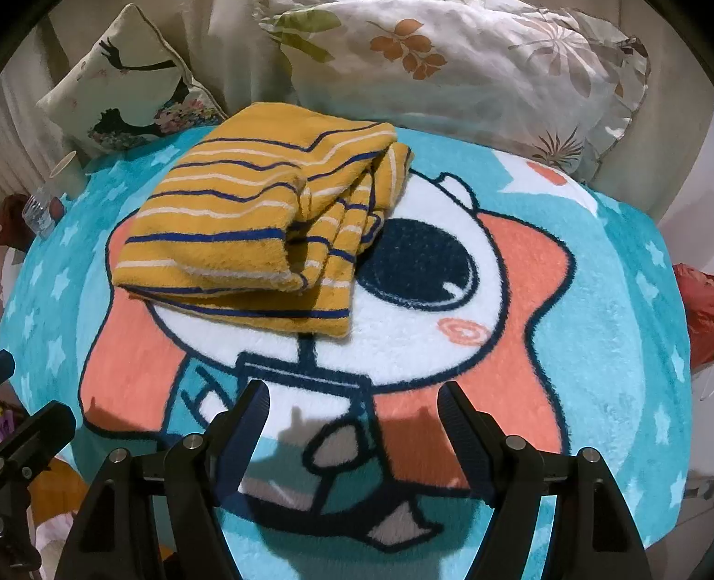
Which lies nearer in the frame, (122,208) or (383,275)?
(383,275)

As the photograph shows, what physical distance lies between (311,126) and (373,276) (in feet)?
0.501

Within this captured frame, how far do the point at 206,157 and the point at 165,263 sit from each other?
106mm

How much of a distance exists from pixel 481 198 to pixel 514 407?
0.661ft

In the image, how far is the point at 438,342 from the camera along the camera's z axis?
19.0 centimetres

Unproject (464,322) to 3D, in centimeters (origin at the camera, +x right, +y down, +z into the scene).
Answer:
(7.9, 2.3, 19.7)

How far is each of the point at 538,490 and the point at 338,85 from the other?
39.7cm

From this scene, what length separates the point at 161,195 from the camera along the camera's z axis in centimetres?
18.4

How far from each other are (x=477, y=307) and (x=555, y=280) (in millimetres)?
90

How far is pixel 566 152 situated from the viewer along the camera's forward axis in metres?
0.279

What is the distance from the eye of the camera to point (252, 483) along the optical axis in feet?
0.469

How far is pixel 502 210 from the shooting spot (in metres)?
0.253

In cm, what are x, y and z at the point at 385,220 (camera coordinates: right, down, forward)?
(2.5, -6.1, 24.5)

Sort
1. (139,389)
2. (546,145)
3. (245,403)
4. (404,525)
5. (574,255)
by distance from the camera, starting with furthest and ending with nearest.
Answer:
(546,145) > (574,255) > (139,389) > (404,525) > (245,403)

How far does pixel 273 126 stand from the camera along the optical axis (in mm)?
237

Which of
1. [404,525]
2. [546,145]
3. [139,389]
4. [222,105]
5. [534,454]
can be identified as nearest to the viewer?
[534,454]

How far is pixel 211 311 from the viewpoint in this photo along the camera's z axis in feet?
0.619

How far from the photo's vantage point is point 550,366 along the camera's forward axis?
176 millimetres

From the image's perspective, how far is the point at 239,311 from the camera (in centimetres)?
18.4

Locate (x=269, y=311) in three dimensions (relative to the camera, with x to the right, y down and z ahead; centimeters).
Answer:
(-5.7, 1.4, 17.8)

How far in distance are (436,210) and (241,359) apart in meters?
0.209

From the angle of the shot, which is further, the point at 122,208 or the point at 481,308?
the point at 122,208
